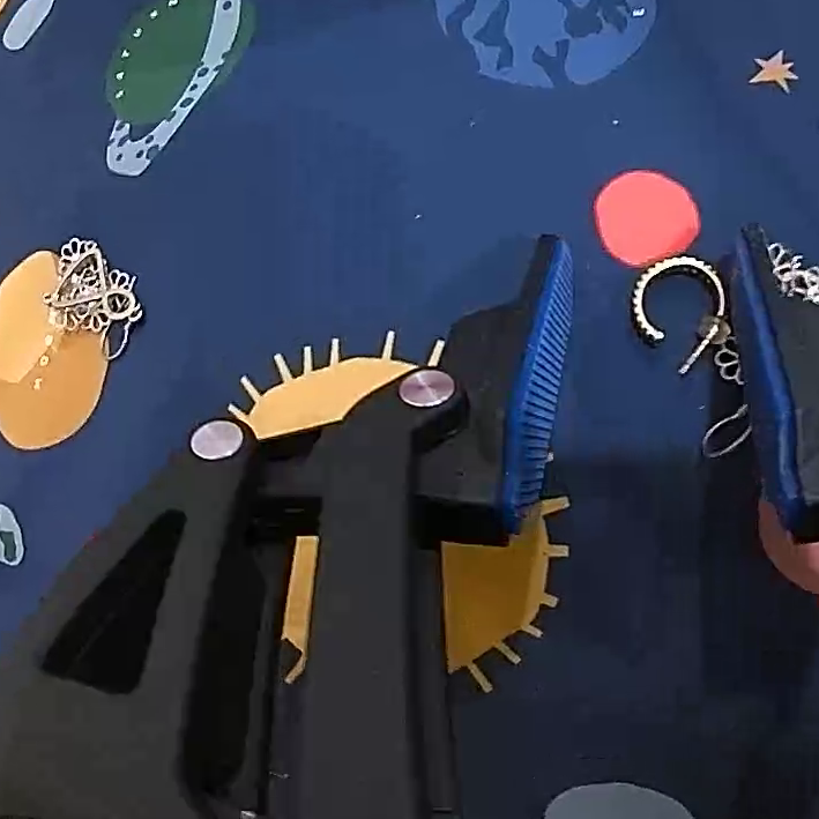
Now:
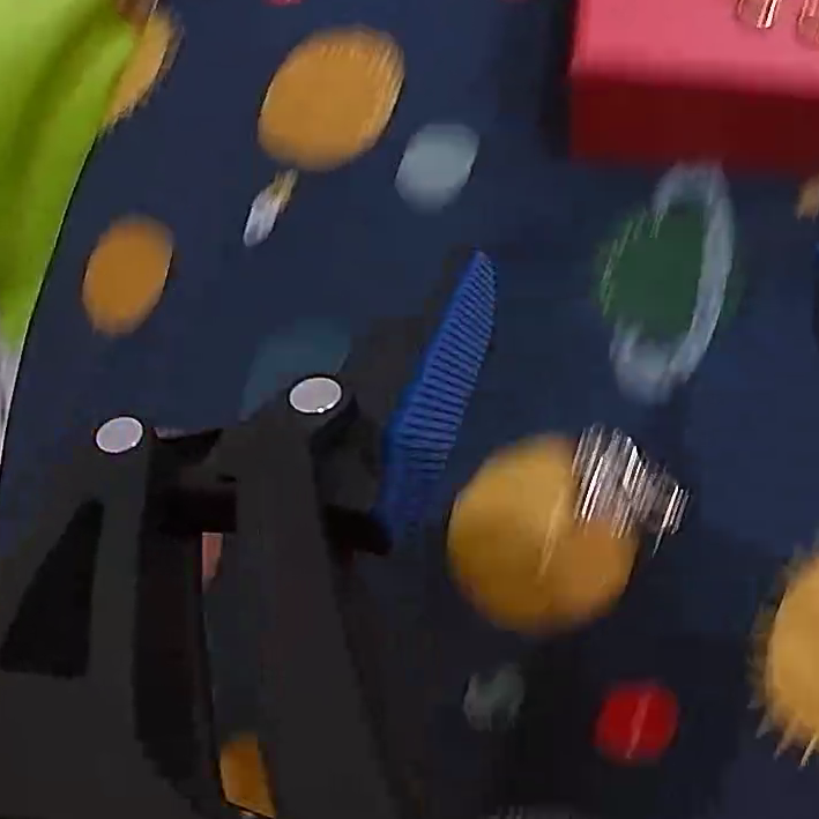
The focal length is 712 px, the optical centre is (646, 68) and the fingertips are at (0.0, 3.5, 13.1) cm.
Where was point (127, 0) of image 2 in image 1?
out of view
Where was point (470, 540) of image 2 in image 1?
out of view
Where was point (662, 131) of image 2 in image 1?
out of view
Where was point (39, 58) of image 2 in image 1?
out of view
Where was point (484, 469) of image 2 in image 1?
out of view
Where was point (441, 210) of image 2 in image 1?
[15, 63]
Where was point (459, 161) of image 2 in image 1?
[37, 19]
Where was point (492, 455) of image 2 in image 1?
[4, 281]
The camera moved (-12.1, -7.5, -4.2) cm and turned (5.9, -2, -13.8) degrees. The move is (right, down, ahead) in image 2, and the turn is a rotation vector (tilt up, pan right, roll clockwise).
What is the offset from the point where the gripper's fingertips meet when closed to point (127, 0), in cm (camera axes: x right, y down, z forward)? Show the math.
In image 1: out of view, so can't triangulate
Depth by eye ~ 23.8 cm
Right of the camera ~ -21.6 cm
Down from the camera ~ -2.8 cm
From the fingertips = (right, down, depth) - fingertips = (-21.6, -2.8, 23.8) - (0.0, 3.5, 13.1) = (-21.6, -6.3, 10.7) cm
Between the fingers? no
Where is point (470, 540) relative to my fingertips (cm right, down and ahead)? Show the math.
In image 1: out of view, so can't triangulate
Depth by eye ~ 14.4 cm
Right of the camera ~ -4.3 cm
Down from the camera ~ 11.7 cm
From the fingertips = (right, down, depth) - fingertips = (-4.3, 11.7, 14.4) - (0.0, 3.5, 13.1) = (-4.3, 8.2, 1.3) cm
Between the fingers? no
